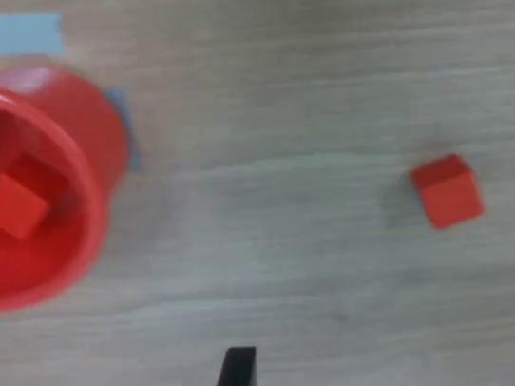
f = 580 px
Q1. If the wrist camera were rolled a half turn about its viewing axis before the shot, which side of the small red cube located at x=444, y=182 would the red cup appear on, right or left?
A1. right

Q2. If someone meant to list the red cup and the small red cube located at x=444, y=182 from right to left but mistakenly went left to right, which would they name first, the small red cube located at x=444, y=182 or the red cup?
A2. the red cup

